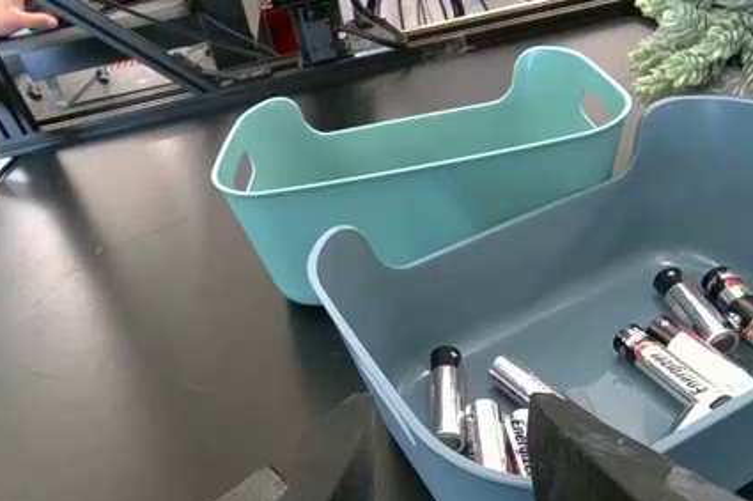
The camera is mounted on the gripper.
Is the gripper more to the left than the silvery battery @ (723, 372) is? yes
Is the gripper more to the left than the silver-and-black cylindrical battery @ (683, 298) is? yes
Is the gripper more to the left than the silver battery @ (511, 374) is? yes
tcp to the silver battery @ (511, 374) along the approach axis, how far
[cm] 12.2 cm
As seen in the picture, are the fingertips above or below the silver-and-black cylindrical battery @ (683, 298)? below
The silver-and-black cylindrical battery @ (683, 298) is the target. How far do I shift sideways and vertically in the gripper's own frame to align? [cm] 12.1 cm right, then 2.4 cm down
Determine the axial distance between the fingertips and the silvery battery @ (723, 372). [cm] 10.2 cm
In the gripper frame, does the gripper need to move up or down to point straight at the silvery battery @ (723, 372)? down
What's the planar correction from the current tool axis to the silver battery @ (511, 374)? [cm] 4.1 cm right, then 4.9 cm down
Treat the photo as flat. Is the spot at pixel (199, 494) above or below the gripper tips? below
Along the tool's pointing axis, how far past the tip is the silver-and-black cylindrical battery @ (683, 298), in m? 0.147 m
